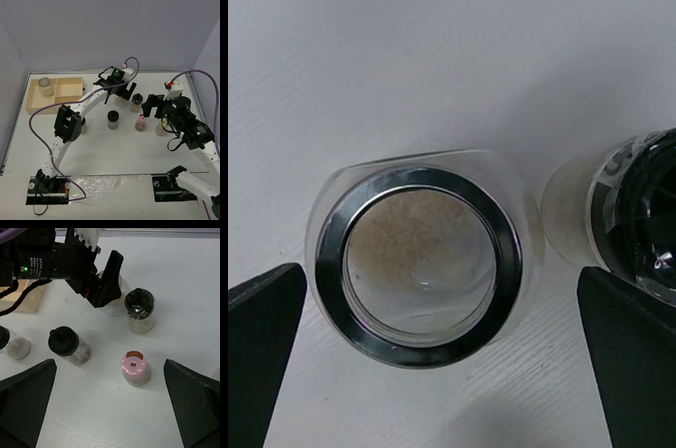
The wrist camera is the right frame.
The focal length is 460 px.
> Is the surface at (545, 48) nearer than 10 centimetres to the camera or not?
no
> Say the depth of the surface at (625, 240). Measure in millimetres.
147 millimetres from the camera.
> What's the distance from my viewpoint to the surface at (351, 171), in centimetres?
Roughly 24.6 centimetres from the viewpoint.
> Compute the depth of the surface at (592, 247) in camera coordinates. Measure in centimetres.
I'd estimate 16.9 centimetres.
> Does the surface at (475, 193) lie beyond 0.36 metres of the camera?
no
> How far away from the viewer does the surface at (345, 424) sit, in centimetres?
Depth: 25.4 centimetres.
